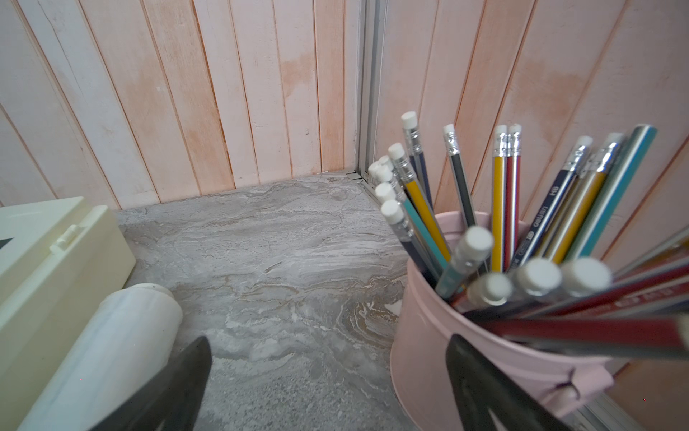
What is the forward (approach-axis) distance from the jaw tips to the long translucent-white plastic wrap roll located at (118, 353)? 5.2 centimeters
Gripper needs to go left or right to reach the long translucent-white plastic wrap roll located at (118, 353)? left
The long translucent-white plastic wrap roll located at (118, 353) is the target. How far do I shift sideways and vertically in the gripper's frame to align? left: 15.8 centimeters; down: 8.0 centimeters
